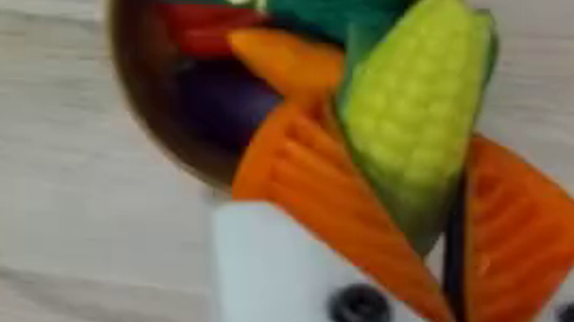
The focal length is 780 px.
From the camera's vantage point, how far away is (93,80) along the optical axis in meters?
0.407

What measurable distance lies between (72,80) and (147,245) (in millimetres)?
97

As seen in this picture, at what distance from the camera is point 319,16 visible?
0.299m

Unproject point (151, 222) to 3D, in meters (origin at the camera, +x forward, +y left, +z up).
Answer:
(0.412, 0.072, -0.033)

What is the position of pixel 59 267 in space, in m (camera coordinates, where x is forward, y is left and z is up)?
(0.409, 0.122, -0.057)

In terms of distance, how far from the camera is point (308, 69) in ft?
1.006

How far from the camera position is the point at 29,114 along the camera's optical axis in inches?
15.95

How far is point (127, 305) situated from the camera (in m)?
0.412

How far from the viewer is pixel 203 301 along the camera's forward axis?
41.5cm

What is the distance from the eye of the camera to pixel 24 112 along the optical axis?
0.405m

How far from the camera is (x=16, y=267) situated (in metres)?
0.407

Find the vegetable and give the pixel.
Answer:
(418, 101)

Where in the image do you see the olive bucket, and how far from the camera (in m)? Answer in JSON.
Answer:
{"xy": [136, 31], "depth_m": 0.339}
